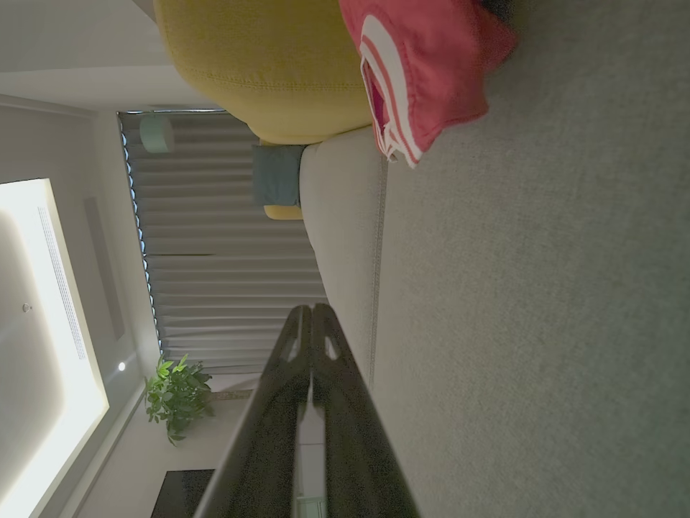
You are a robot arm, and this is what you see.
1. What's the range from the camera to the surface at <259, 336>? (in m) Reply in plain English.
In this image, the depth of the surface at <259, 336> is roughly 4.181m.
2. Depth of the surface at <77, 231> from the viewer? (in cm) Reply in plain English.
The distance from the camera to the surface at <77, 231> is 303.2cm.
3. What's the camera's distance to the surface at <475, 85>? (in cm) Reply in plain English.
The surface at <475, 85> is at a depth of 15.8cm.
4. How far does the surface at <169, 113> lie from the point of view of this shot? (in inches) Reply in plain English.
The surface at <169, 113> is at a depth of 134.2in.
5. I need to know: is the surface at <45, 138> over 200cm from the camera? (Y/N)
Y
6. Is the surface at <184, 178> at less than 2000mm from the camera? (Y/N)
N
